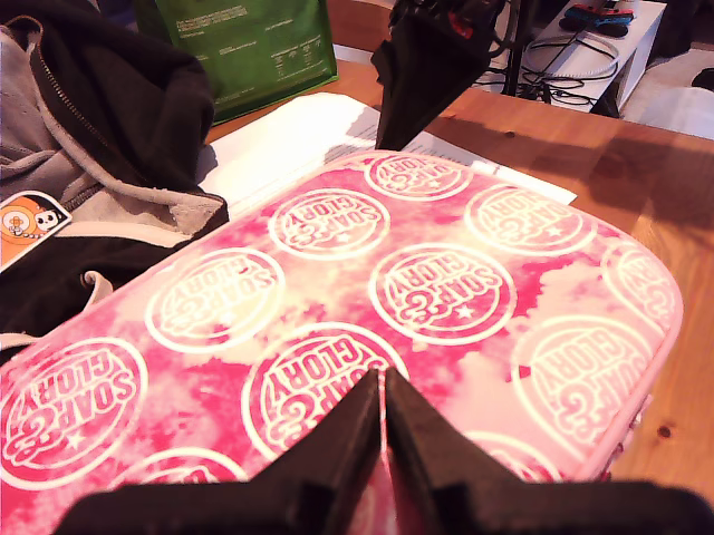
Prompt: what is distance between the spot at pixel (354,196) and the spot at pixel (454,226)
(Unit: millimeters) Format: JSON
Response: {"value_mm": 54}

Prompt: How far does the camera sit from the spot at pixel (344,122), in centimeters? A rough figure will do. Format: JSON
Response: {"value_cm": 50}

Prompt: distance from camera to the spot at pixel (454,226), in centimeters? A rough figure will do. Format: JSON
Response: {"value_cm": 22}

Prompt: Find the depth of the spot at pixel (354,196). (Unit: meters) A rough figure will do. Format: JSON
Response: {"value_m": 0.25}

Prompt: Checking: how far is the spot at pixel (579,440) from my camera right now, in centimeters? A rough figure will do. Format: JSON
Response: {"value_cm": 14}

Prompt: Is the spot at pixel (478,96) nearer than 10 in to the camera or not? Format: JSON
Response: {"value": false}

